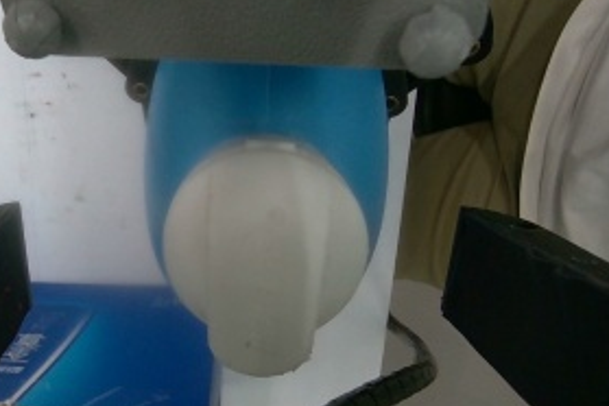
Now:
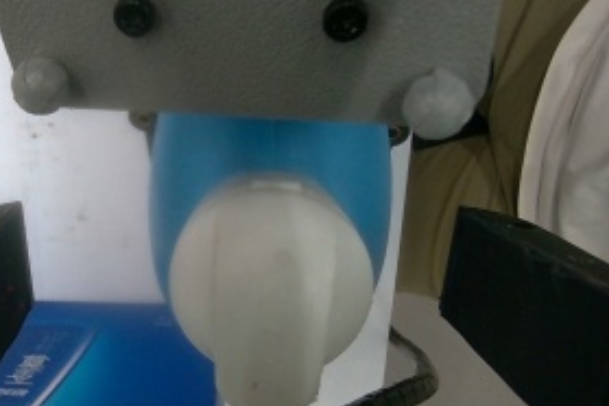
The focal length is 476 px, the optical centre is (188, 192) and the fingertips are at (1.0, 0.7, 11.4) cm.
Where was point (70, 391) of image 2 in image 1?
[66, 369]
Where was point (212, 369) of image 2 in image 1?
[206, 332]
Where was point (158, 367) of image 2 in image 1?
[154, 347]
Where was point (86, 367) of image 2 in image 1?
[82, 346]
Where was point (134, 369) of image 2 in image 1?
[130, 349]
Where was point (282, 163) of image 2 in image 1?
[277, 125]
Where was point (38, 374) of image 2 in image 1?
[33, 352]
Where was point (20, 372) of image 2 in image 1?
[16, 350]
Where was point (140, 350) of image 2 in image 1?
[137, 331]
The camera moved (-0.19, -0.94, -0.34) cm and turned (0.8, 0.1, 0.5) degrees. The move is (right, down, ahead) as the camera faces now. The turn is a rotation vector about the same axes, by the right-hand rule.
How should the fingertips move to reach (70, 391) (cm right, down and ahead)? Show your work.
Match in image 1: (66, 369)
Lens distortion: small
With the camera's turn undone = (66, 369) rotated by (-0.8, -0.1, -0.5) degrees = (66, 378)
Parallax in y = 378 - 391 = -13 px
Pixels from centre = 378 - 192 = 186 px
Depth = (focal length * move down - pixels from centre * move ahead) / parallax = (476 * (-0.94) - 186 * (-0.34)) / (-13) = (-447.44 - (-63.24)) / (-13) = -384.2 / (-13) = 29.6 cm
Right of the camera = (x - centre x) * depth / focal length = (70 - 188) * 29.6 / 476 = -7.3 cm
Down from the camera = (y - centre y) * depth / focal length = (391 - 192) * 29.6 / 476 = 12.4 cm
From the fingertips = (right, down, depth) - fingertips = (-7.3, 12.4, 29.6) - (1.0, 0.7, 11.4) = (-8.3, 11.7, 18.2) cm
Between the fingers? no
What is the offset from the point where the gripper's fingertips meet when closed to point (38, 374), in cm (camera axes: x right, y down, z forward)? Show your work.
Match in image 1: (33, 352)
Lens distortion: small
With the camera's turn undone = (33, 352) rotated by (-0.8, -0.1, -0.5) degrees = (33, 361)
Parallax in y = 361 - 374 = -13 px
Pixels from centre = 361 - 192 = 169 px
Depth = (focal length * move down - pixels from centre * move ahead) / parallax = (476 * (-0.94) - 169 * (-0.34)) / (-13) = (-447.44 - (-57.46)) / (-13) = -389.98 / (-13) = 30.0 cm
Right of the camera = (x - centre x) * depth / focal length = (38 - 188) * 30.0 / 476 = -9.5 cm
Down from the camera = (y - centre y) * depth / focal length = (374 - 192) * 30.0 / 476 = 11.5 cm
From the fingertips = (right, down, depth) - fingertips = (-9.5, 11.5, 30.0) - (1.0, 0.7, 11.4) = (-10.5, 10.8, 18.6) cm
Between the fingers? no
